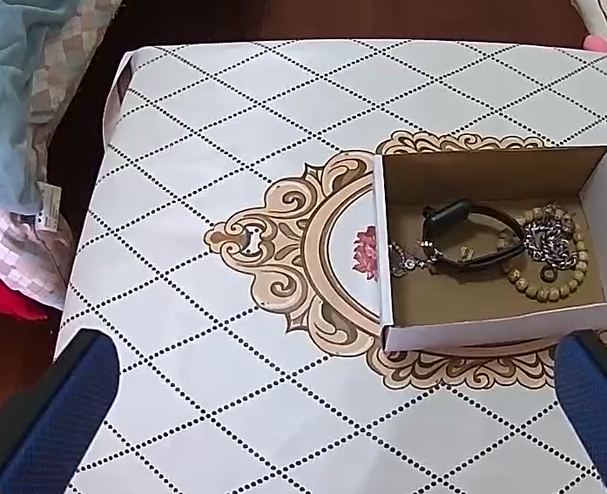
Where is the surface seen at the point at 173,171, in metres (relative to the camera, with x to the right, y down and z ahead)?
(-0.113, -0.064, 0.452)

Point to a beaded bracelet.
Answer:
[556, 283]

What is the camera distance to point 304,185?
0.433 m

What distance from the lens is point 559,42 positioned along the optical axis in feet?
3.471

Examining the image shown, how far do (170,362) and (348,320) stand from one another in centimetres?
13.5

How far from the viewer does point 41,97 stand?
531 mm

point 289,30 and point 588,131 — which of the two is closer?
point 588,131

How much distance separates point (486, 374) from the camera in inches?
14.01

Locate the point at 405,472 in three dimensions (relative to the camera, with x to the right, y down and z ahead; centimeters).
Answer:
(6.6, 15.4, 33.4)

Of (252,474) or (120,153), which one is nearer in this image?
(252,474)

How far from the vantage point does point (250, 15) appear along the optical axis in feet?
3.804

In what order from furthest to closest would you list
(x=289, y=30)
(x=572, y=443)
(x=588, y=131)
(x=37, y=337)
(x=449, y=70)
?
(x=289, y=30)
(x=37, y=337)
(x=449, y=70)
(x=588, y=131)
(x=572, y=443)

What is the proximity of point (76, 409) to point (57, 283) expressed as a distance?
1.742ft

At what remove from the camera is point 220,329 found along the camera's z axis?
389 millimetres

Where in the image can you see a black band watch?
(460,226)

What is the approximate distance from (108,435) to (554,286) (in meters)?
0.349

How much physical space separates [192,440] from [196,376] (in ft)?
0.154

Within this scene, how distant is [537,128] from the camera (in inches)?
17.12

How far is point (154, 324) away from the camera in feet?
1.296
